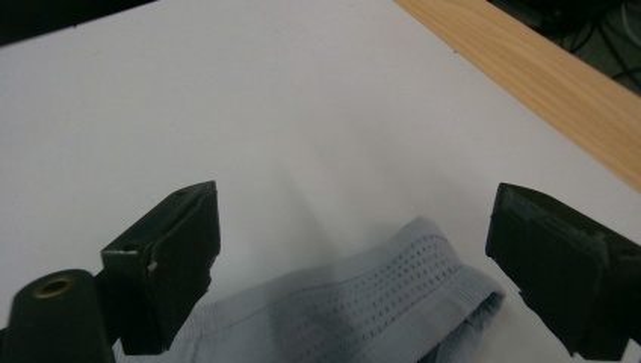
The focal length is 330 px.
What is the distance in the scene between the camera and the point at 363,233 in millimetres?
174

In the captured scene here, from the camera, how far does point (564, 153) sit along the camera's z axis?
195 millimetres

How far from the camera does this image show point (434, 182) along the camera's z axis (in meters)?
0.189

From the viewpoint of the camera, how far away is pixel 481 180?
0.619ft

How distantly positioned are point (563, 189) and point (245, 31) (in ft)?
0.827

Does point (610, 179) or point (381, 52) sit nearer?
point (610, 179)

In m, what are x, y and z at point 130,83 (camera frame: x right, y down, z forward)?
(-0.140, -0.072, 0.242)

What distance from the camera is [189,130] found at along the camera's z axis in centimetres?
21.6

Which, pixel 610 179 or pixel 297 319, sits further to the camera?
pixel 610 179

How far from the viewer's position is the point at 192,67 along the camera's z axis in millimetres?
249

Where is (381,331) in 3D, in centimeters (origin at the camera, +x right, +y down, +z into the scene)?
(2.4, 6.0, 13.0)

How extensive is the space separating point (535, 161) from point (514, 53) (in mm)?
119

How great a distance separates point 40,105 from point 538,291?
12.03 inches

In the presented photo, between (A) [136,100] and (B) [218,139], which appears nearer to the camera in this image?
(B) [218,139]

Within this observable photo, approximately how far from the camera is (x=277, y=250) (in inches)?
6.72

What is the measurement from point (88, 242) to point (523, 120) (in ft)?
0.881

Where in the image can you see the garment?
[378, 303]

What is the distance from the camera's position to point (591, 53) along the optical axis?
1.158 meters
